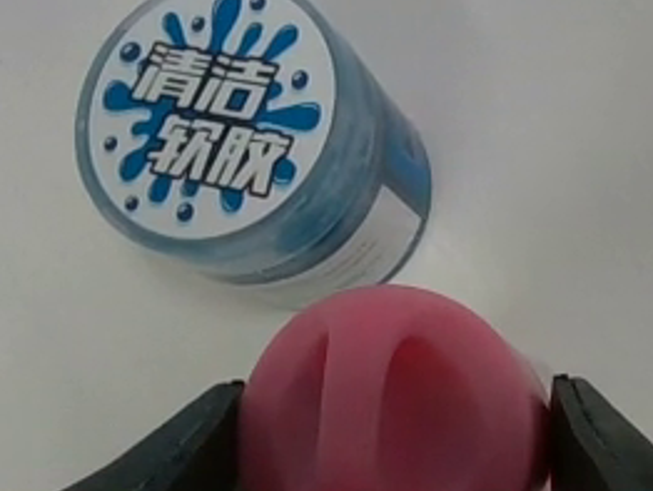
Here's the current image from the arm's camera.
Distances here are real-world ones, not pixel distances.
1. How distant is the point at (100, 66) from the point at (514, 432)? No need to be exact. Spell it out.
fourteen centimetres
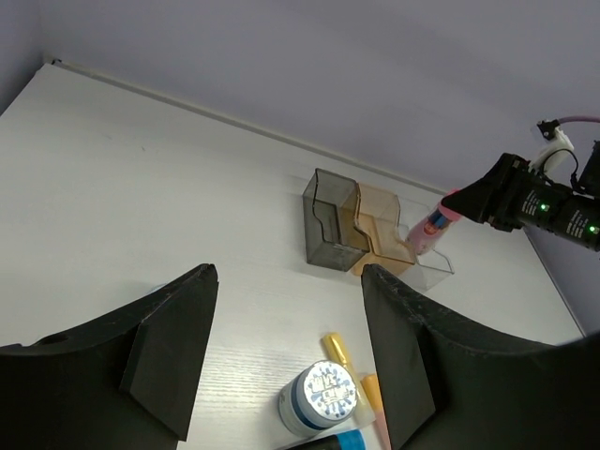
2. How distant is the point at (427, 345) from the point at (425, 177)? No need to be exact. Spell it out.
eighty-seven centimetres
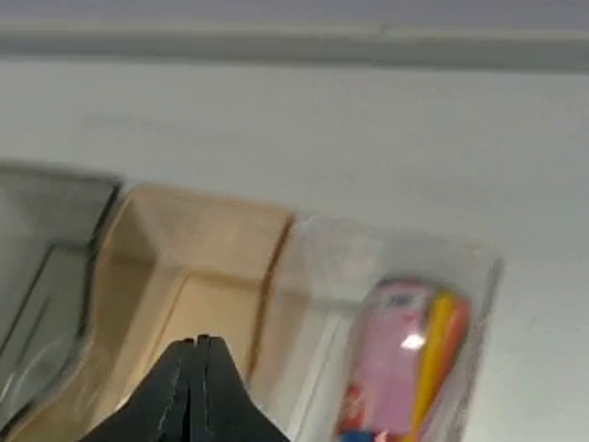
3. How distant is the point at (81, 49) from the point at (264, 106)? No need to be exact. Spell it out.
fifteen centimetres
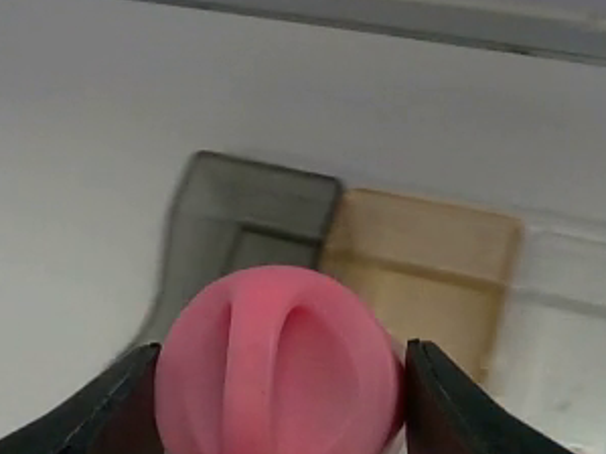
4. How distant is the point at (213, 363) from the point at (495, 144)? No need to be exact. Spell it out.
thirty-three centimetres
